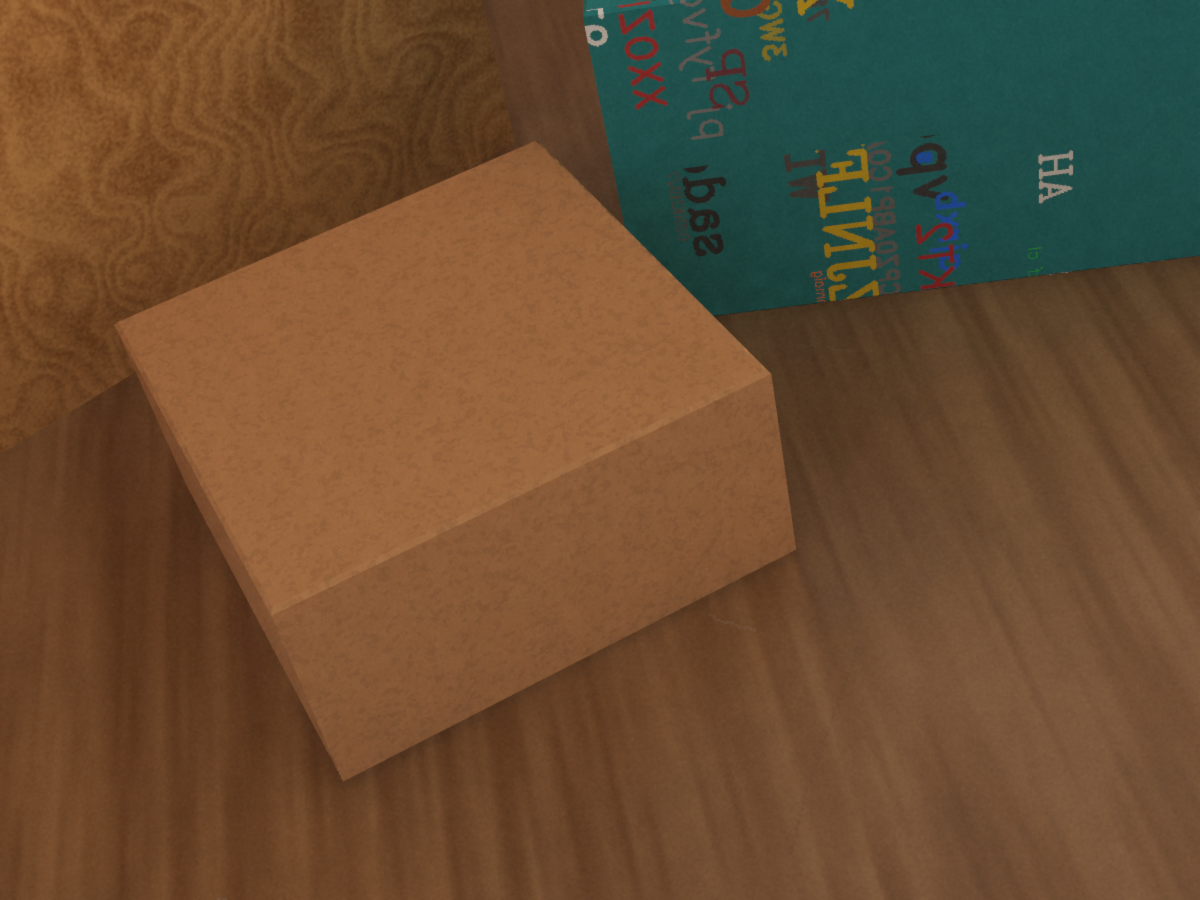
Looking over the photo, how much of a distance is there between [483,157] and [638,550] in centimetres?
16.2

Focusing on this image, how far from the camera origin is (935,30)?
342mm

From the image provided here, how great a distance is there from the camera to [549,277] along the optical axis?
0.335m

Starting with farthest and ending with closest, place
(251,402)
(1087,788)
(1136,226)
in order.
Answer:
(1136,226), (251,402), (1087,788)

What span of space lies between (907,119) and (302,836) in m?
0.174

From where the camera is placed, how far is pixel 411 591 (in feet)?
0.973

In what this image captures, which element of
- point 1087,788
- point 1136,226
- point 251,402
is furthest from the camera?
point 1136,226

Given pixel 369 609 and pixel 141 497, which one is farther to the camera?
pixel 141 497

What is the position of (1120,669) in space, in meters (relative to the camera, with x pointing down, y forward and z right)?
(0.036, 0.305, 0.086)

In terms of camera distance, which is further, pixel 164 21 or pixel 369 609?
pixel 164 21

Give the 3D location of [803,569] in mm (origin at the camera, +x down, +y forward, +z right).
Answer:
(21, 333, 37)

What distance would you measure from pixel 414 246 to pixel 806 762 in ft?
0.401

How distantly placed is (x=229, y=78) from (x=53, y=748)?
146mm

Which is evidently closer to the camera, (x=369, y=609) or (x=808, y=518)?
(x=369, y=609)

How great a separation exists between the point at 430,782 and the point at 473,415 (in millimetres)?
62

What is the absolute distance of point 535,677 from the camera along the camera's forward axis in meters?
0.322

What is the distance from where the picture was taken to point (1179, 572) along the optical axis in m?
0.317

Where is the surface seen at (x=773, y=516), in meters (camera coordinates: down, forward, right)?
(0.012, 0.327, 0.031)

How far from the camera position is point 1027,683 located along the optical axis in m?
0.306

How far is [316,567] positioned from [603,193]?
16.5cm

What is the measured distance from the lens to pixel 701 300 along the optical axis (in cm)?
38.5

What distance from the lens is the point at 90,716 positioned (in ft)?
1.103

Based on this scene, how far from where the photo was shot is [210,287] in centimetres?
35.1
